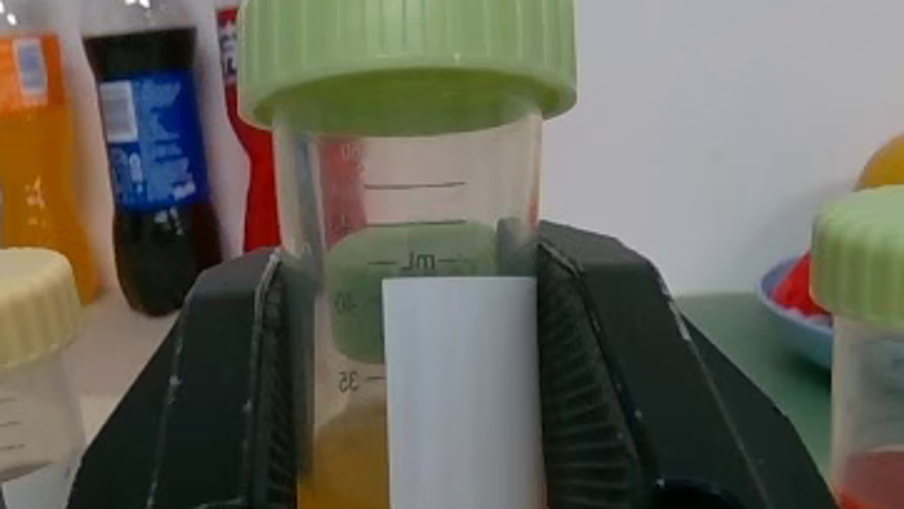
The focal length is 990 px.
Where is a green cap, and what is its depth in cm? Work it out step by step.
Position in the image: (368, 41)
Opposite edges: (240, 39), (573, 39)
Size in pixels = 573 - 240 = 333 px
Physical size ≈ 3.0 cm
Distance from the camera = focal length · physical size / size in pixels = 990 · 3.0 / 333 = 8.9 cm
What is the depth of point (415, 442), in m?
0.09
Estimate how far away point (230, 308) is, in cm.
8.8
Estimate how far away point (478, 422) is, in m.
0.09
